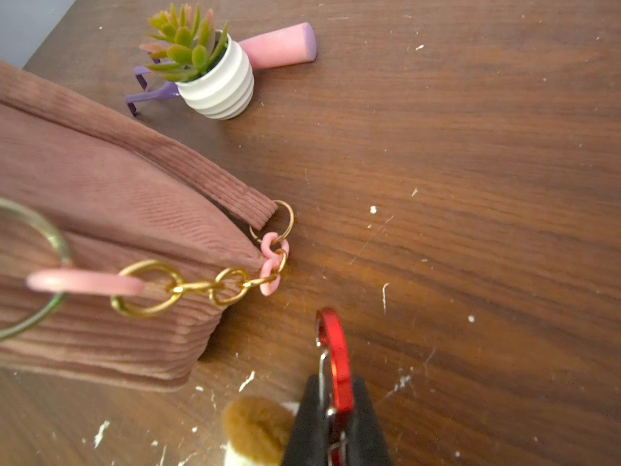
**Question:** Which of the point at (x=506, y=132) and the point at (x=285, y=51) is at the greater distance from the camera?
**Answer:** point at (x=285, y=51)

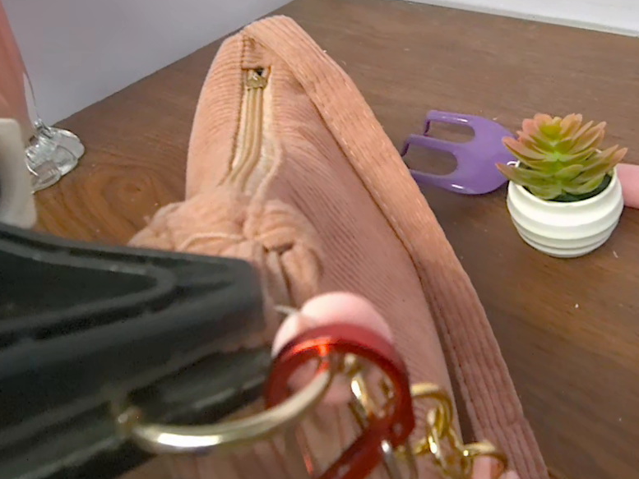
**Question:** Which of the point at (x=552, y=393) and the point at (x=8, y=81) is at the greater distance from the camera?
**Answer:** point at (x=8, y=81)

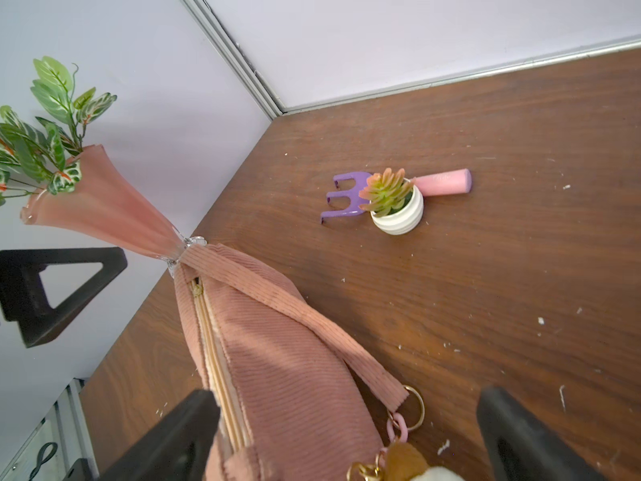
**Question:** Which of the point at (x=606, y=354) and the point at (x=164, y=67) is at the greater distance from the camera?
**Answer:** point at (x=164, y=67)

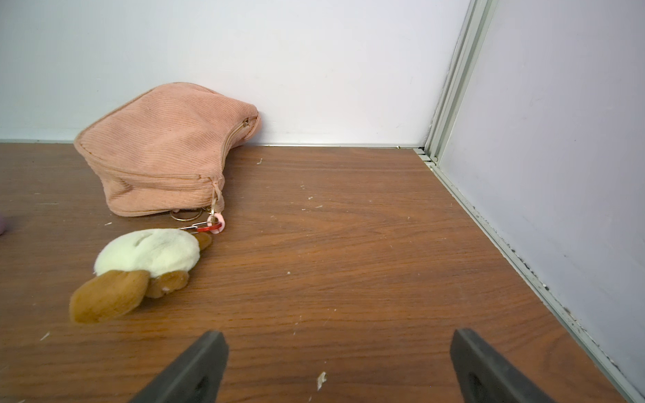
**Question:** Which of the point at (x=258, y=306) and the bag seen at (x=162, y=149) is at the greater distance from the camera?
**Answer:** bag seen at (x=162, y=149)

